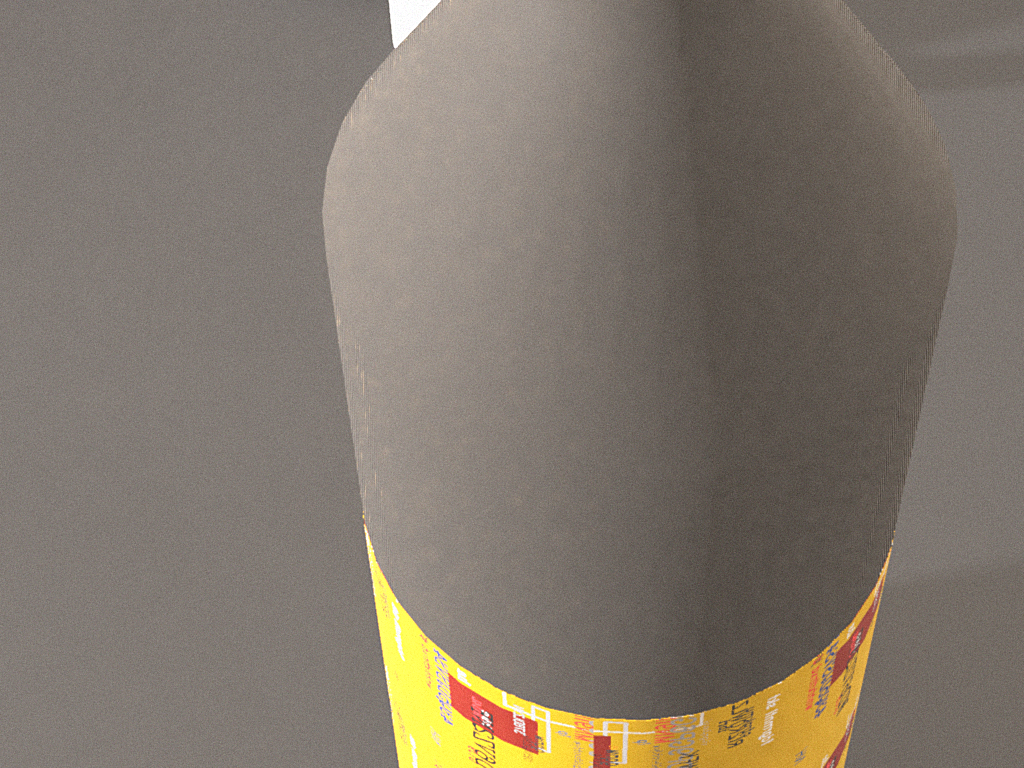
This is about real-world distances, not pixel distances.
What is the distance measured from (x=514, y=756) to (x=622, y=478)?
10.3 cm

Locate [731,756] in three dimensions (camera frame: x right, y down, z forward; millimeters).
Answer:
(36, 60, 433)

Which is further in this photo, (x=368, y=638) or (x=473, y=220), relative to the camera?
(x=368, y=638)

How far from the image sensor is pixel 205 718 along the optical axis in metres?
0.584

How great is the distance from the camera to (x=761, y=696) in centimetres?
41.7

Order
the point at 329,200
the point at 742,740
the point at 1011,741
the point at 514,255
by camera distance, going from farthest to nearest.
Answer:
the point at 1011,741 > the point at 742,740 > the point at 329,200 > the point at 514,255

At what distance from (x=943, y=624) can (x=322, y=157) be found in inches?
7.60

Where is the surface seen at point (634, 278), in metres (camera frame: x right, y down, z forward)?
(0.015, -0.013, 0.332)

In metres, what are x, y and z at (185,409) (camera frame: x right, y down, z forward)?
(-0.077, 0.006, 0.625)

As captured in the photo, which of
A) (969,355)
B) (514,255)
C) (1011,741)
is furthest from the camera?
(969,355)

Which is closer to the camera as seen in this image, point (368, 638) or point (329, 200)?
point (329, 200)

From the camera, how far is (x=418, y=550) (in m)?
0.396

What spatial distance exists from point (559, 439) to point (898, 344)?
0.155ft

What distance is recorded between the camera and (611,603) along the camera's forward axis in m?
0.379

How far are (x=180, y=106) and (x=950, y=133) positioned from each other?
0.193 m

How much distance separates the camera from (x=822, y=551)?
38.4cm

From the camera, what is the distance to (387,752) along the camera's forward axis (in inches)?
22.79

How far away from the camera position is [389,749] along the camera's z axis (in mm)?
579

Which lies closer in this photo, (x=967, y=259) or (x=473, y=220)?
(x=473, y=220)

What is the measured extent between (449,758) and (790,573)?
9.8 cm

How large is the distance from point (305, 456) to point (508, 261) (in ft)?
0.941

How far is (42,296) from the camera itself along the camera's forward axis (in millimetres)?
642

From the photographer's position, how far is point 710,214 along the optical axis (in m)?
0.328
